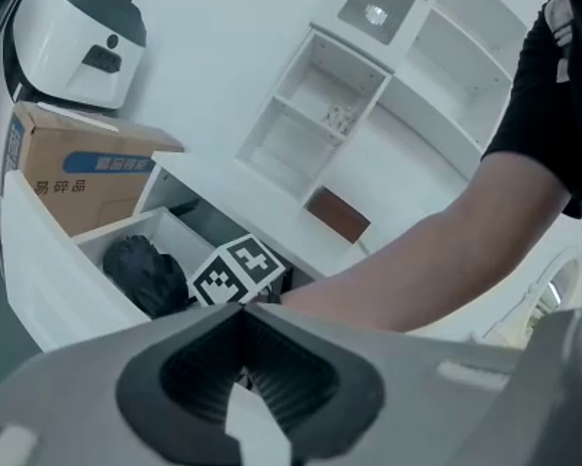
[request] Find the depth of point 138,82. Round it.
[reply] 76 centimeters
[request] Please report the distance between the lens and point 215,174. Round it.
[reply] 42 centimeters
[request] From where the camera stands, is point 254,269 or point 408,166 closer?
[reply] point 254,269
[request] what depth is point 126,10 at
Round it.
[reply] 37 centimeters
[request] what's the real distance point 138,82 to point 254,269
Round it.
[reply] 119 centimeters
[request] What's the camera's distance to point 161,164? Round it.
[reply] 31 centimeters
